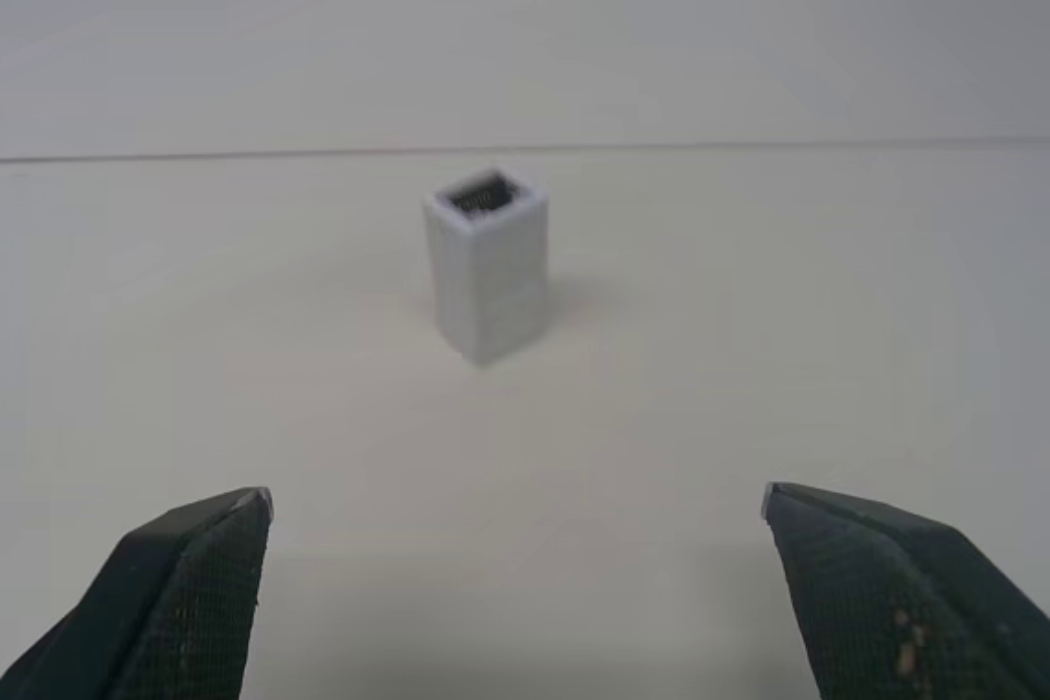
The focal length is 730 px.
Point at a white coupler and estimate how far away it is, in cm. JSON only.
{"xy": [488, 263], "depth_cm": 14.8}
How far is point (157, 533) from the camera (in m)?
0.076
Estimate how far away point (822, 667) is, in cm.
8.5
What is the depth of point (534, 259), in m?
0.154
